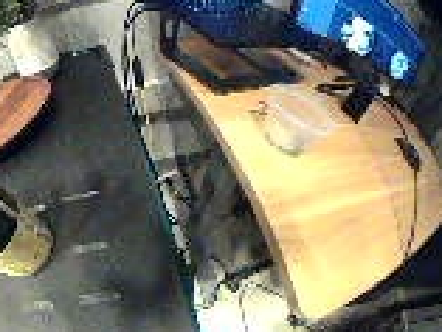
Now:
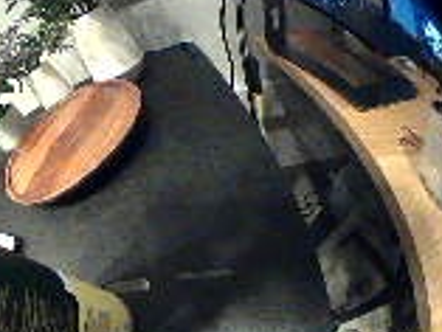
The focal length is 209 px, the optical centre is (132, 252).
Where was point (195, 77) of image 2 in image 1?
[98, 75]
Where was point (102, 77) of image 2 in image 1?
[26, 73]
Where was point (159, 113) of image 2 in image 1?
[64, 103]
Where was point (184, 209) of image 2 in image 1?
[73, 164]
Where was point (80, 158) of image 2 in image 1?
[2, 133]
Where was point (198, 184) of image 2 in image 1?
[84, 149]
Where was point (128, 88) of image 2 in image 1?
[44, 83]
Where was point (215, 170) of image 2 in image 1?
[96, 139]
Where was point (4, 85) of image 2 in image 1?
out of view
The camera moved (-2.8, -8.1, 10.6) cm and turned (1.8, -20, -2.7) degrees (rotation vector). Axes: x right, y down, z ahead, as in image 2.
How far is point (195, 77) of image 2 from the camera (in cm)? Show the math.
Same point in image 1: (98, 75)
Lens distortion: too large to triangulate
Depth ≈ 28.1 cm
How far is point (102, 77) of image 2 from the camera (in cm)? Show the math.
Same point in image 1: (26, 73)
Lens distortion: too large to triangulate
Depth ≈ 31.0 cm
